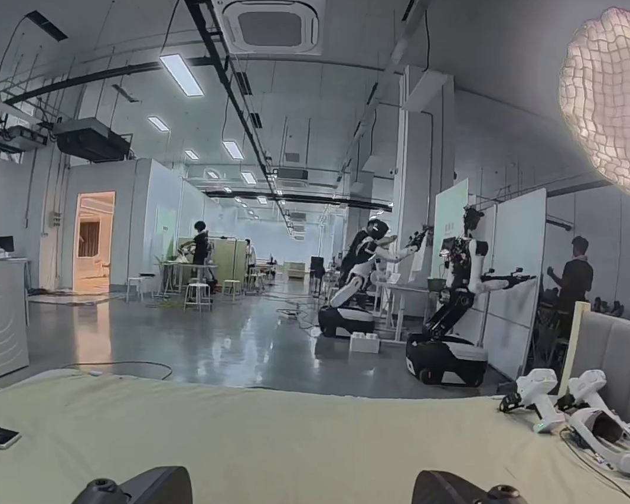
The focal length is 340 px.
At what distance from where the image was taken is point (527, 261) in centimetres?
263.8

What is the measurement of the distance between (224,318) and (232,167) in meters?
4.226

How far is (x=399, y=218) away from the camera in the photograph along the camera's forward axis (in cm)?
612.6

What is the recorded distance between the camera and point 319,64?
6.145 meters

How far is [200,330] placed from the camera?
3.860 metres

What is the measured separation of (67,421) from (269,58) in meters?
6.966

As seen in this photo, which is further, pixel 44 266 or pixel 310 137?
pixel 310 137

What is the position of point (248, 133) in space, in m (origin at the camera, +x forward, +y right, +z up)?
(6.785, -1.343, 2.545)

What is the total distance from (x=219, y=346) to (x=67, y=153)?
230.78 inches

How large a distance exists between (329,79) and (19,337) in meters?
6.760

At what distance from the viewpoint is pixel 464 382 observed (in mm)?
2449

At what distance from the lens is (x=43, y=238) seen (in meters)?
5.626

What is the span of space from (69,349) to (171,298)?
10.473ft

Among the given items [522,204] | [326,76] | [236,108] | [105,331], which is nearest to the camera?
[522,204]

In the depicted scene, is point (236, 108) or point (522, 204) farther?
point (236, 108)

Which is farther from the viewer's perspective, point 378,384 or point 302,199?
point 302,199

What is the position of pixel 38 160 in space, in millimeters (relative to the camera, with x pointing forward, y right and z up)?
(5597, -5890, 2413)

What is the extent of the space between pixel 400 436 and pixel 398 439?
1.6 cm

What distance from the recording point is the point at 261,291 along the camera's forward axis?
22.031 ft

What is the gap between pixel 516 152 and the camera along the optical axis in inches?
273.84

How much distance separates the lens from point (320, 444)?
2.127 feet

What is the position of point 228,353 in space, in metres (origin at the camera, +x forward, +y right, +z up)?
(3.003, -0.832, -0.950)

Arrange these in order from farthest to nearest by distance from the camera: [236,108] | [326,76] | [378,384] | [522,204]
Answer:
1. [326,76]
2. [236,108]
3. [522,204]
4. [378,384]
